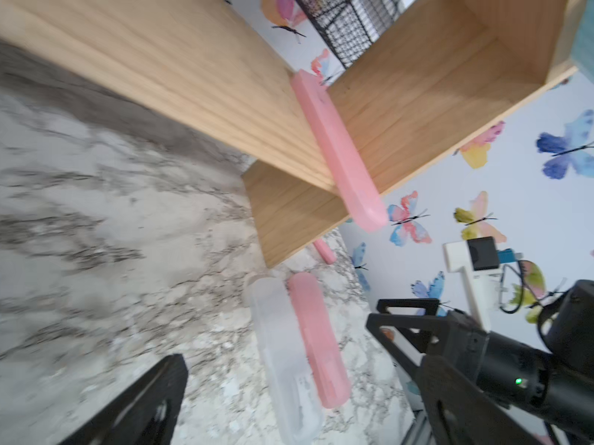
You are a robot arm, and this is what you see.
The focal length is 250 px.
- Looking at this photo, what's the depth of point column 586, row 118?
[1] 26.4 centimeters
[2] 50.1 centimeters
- 2
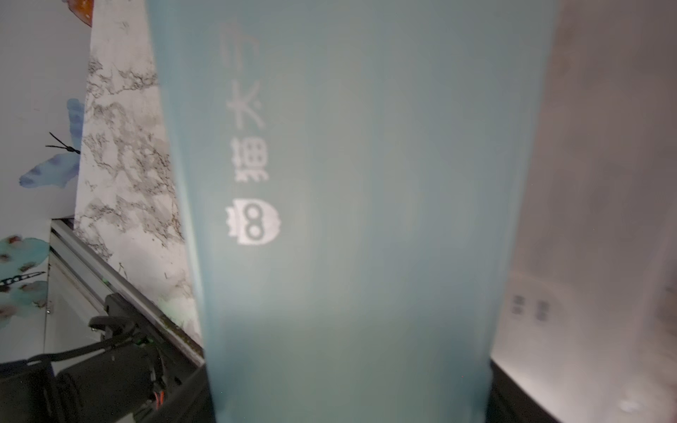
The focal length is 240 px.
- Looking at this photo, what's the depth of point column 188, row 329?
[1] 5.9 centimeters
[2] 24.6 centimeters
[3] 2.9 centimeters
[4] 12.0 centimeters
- 2
